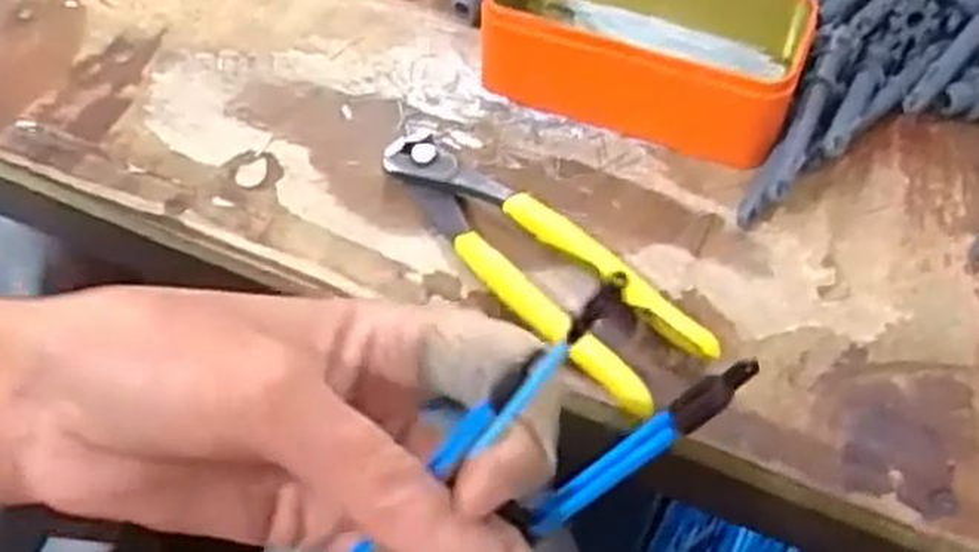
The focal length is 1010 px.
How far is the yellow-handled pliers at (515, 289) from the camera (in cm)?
41.8
